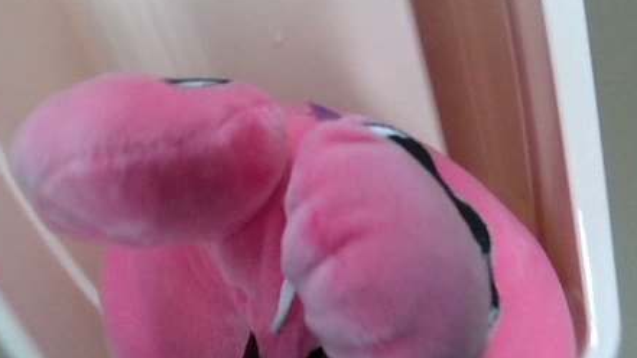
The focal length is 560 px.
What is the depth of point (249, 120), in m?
0.130
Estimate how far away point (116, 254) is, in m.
0.158
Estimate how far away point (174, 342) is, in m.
0.148
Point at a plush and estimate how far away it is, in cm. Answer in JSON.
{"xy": [299, 225], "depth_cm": 11.0}
